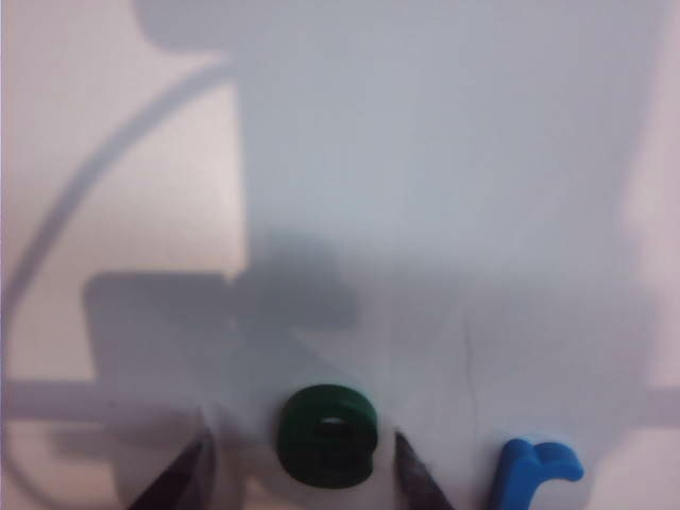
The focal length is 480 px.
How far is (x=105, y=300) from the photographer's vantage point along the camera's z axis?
0.332 feet

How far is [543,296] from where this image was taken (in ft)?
0.33

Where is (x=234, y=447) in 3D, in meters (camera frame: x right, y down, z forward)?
(-0.026, 0.045, 0.113)

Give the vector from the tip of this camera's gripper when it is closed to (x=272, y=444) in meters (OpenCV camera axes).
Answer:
(-0.008, 0.007, 0.017)

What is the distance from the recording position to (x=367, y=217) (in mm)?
95

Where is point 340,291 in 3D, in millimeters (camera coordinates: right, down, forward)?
(-1, 8, 100)

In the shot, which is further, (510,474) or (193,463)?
(510,474)

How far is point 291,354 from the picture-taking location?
10.5 centimetres

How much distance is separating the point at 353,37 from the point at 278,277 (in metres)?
0.05

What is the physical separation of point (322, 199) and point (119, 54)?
44 mm

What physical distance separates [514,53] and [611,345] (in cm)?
6.4

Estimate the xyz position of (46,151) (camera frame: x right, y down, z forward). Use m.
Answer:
(-0.056, -0.019, 0.091)

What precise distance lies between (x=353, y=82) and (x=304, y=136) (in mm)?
13

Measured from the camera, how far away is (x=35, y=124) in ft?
0.29

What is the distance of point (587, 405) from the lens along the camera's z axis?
0.356ft

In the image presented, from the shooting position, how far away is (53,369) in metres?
0.11

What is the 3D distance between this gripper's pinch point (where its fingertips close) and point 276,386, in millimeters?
15

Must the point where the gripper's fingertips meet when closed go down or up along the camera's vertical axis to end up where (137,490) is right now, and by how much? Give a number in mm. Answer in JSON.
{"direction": "down", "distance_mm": 20}

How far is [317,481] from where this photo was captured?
11.0 cm

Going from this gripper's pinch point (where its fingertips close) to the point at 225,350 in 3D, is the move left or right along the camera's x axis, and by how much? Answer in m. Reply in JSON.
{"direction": "left", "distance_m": 0.017}

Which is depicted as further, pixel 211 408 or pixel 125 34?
pixel 211 408

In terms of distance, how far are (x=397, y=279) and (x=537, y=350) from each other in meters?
0.03

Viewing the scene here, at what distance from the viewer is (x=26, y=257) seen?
9.8 centimetres

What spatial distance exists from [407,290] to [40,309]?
0.252 feet
